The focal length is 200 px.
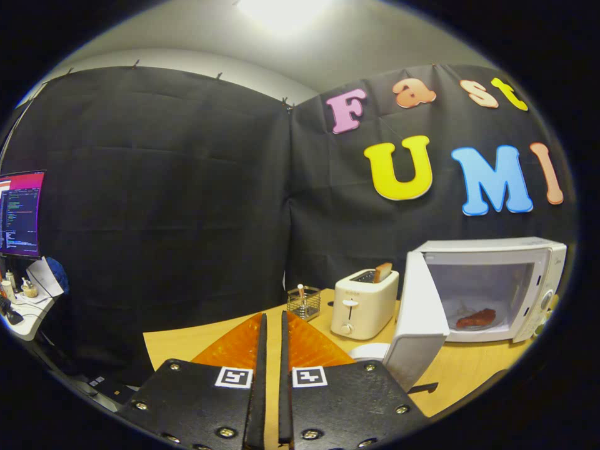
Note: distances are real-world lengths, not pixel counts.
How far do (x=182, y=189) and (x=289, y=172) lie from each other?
626mm

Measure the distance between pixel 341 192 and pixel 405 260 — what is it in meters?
0.467

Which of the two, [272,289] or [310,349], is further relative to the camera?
[272,289]

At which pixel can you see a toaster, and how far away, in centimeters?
(363, 303), 38.9 centimeters

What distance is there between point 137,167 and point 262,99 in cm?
93.3

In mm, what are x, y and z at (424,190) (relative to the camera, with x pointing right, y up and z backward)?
(495, 160, -693)

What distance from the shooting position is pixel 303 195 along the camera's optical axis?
3.611ft

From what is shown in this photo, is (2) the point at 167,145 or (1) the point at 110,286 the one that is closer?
(1) the point at 110,286

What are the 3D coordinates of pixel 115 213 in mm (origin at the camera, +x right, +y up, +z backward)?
(-733, 65, -577)

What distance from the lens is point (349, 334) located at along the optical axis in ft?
1.302

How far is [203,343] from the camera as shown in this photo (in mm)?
380

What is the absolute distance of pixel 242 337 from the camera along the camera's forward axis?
99 millimetres

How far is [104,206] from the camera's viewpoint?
53.9 centimetres

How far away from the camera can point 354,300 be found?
40.2 cm

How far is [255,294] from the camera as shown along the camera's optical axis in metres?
0.954

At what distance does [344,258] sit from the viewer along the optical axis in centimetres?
91.4

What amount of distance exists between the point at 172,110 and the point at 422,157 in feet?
3.865

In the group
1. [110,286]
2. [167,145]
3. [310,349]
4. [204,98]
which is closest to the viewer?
[310,349]

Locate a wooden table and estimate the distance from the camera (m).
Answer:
(171, 344), 0.348 m

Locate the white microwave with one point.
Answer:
(544, 284)
